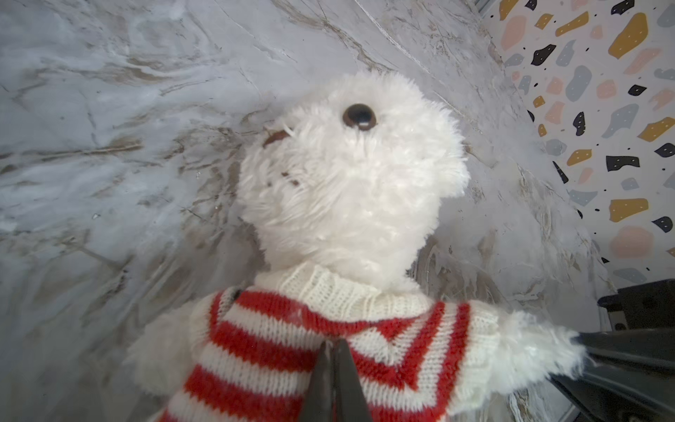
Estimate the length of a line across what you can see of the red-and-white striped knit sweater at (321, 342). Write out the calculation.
True span ≈ 13.0 cm
Edge pixels: (191, 342), (497, 342)
Span in the image = 497 - 191 = 306 px
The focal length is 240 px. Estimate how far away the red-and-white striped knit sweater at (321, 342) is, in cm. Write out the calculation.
Distance = focal length * true span / span in the image = 240 * 13.0 / 306 = 10.2 cm
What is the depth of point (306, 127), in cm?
12.0
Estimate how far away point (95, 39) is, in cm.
18.2
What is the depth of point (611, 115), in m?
0.463
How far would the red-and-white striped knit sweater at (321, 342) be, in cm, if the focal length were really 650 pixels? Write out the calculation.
Distance = focal length * true span / span in the image = 650 * 13.0 / 306 = 27.6 cm
